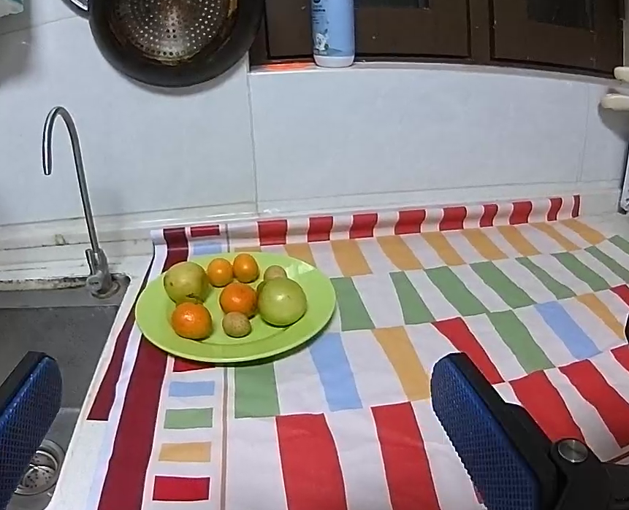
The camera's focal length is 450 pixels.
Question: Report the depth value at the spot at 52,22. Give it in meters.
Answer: ~0.474 m

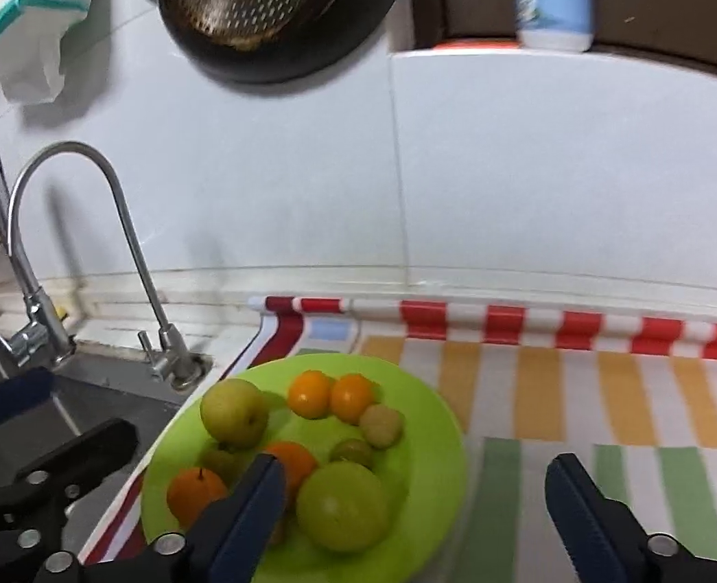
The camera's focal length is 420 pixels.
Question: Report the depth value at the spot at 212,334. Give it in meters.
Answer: ~0.450 m

